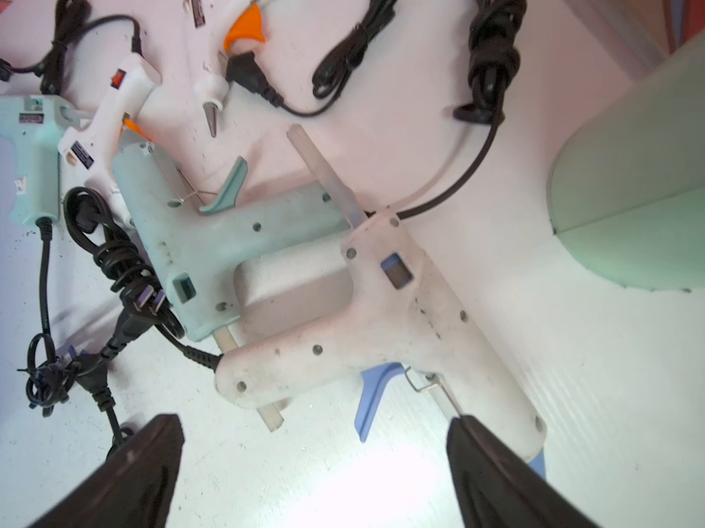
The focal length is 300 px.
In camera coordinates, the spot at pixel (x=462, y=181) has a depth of 196 mm.
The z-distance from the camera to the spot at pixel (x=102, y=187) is 222 mm.
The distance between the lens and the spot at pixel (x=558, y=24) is 214 mm.
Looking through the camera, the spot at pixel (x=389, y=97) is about 224 mm away.
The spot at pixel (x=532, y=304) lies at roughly 201 mm from the camera.
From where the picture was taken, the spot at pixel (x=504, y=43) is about 191 mm away.
